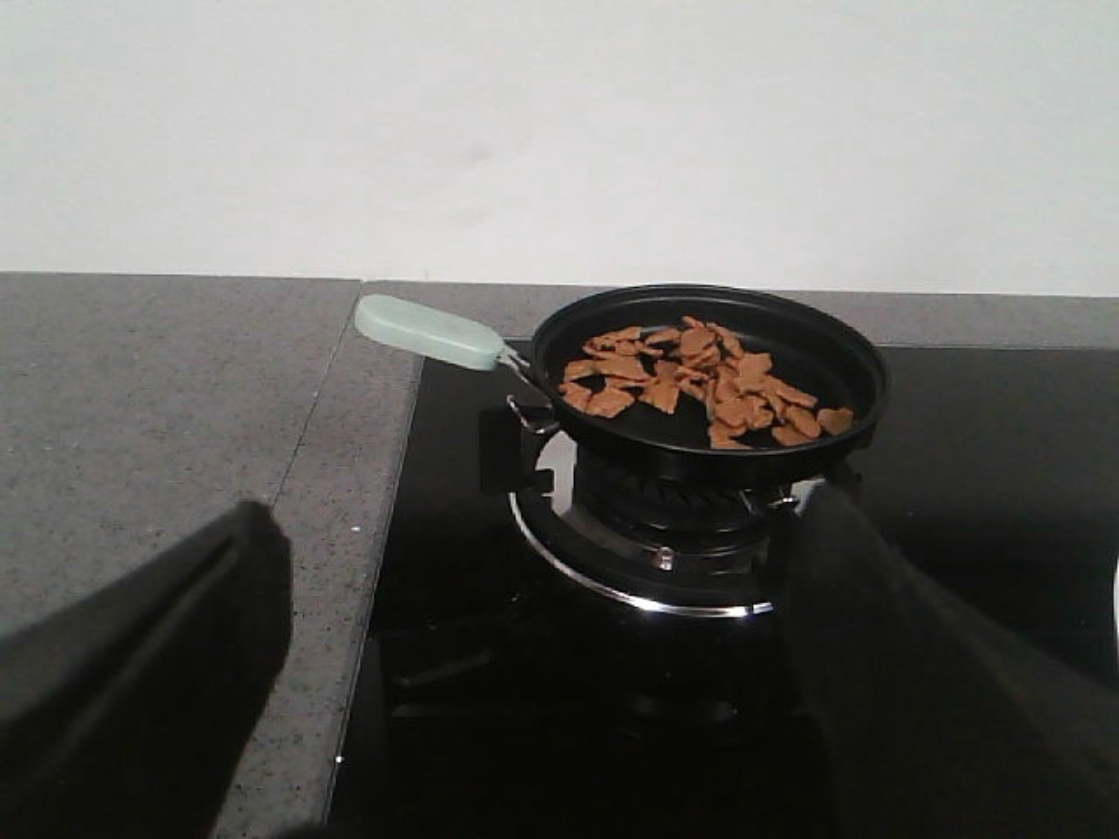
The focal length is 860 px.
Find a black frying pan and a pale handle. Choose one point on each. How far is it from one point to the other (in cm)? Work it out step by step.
Black frying pan: at (822, 357), depth ≈ 44.4 cm
Pale handle: at (413, 327), depth ≈ 36.3 cm
Offset across the image ≈ 19.8 cm
Depth offset = 44.4 - 36.3 = 8.1 cm
Total distance = √(offset across the image² + depth offset²) = √(19.8² + 8.1²) = 21.4 cm
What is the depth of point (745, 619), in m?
0.38
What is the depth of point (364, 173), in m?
0.64
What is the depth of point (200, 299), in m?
0.64
